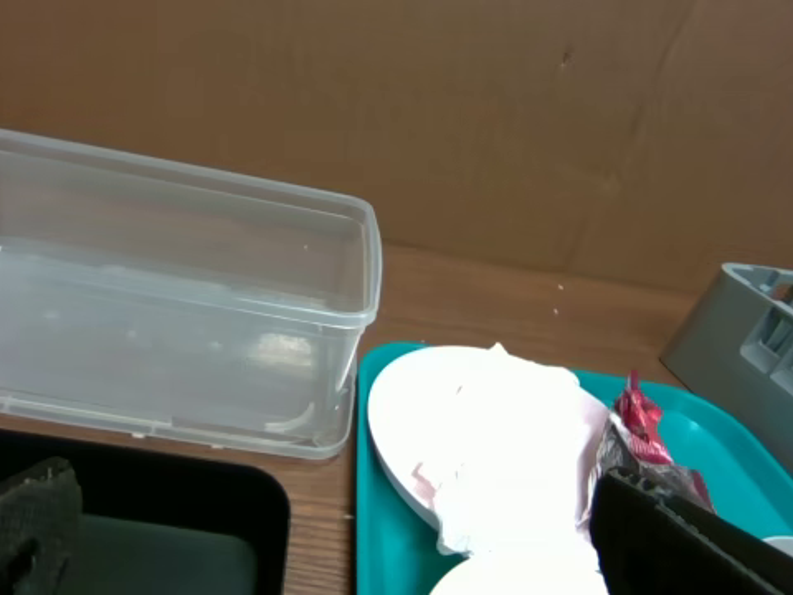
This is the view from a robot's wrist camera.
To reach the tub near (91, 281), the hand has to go left.
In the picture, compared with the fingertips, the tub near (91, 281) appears higher.
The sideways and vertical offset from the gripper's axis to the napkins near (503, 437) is 11.1 cm to the right and 17.1 cm down.
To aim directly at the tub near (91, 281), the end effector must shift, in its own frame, down.
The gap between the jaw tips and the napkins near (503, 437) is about 29.5 cm.
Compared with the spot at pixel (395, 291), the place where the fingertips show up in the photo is lower.
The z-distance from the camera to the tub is 25.8 cm.
